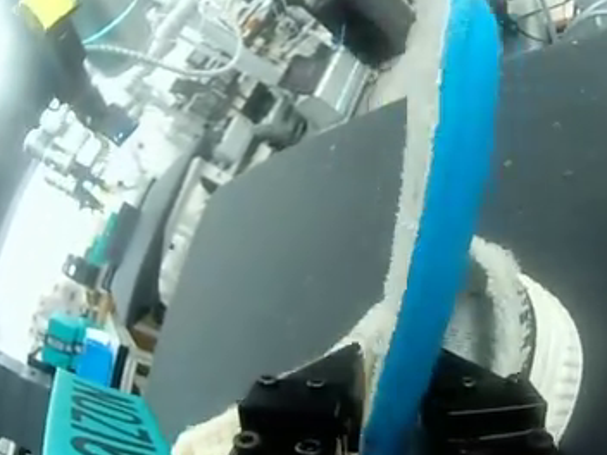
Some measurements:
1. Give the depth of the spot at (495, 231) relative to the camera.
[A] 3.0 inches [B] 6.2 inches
B
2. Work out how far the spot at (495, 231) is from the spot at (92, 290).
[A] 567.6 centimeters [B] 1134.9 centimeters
A
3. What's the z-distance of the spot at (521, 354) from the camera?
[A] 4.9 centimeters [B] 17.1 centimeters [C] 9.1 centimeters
C
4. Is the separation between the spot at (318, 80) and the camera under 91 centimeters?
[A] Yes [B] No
B
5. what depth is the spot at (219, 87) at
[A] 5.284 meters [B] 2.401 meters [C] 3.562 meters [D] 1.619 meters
C
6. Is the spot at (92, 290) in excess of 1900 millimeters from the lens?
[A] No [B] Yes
B
